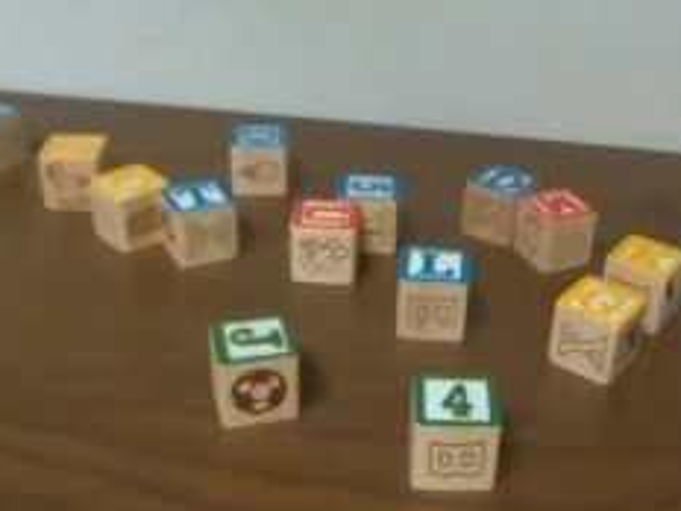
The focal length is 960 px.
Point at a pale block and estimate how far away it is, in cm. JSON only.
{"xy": [603, 303], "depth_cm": 39.7}
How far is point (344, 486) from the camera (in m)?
0.342
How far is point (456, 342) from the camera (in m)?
0.421
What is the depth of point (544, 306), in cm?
44.9
